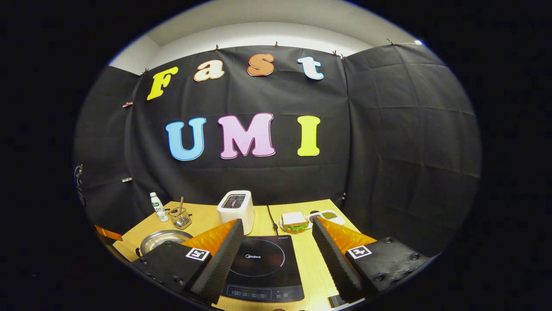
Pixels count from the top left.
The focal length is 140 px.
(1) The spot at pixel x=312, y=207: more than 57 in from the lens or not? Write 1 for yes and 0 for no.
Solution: 0
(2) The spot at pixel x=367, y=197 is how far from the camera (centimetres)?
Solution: 80.2 cm
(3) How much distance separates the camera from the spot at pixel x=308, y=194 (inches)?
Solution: 39.4 in
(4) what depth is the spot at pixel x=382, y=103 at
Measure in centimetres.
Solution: 61.4 cm
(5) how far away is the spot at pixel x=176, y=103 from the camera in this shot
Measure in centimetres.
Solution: 75.7 cm
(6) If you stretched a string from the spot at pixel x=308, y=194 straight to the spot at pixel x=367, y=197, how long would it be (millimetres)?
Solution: 455 mm
